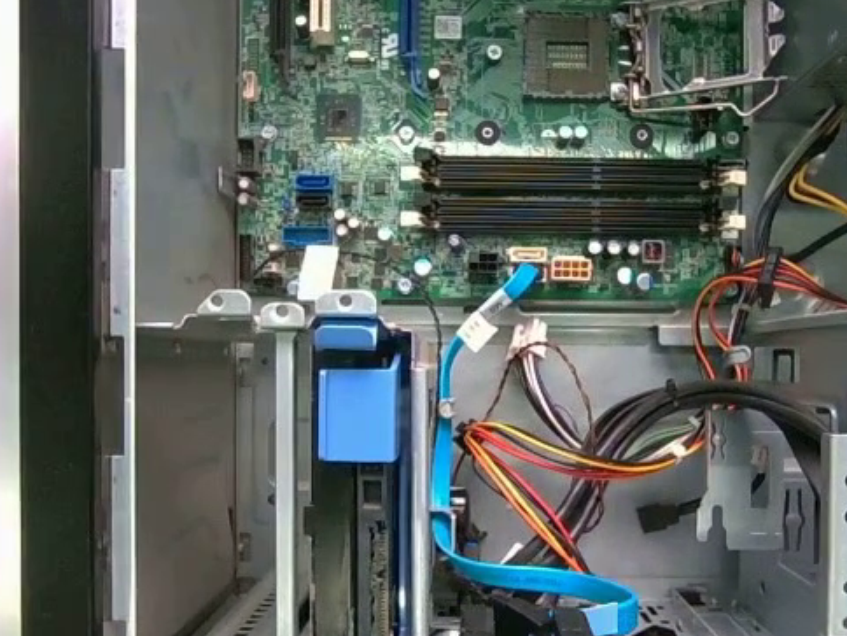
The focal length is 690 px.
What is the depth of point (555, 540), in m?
0.277
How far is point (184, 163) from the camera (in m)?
0.276
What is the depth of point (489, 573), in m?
0.243
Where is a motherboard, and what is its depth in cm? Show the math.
Location: (468, 111)
Edge pixels: (240, 121), (742, 121)
Apparent span = 742 − 240 = 502 px
Physical span ≈ 24.2 cm
Depth = focal length × physical span / apparent span = 690 × 24.2 / 502 = 33.3 cm
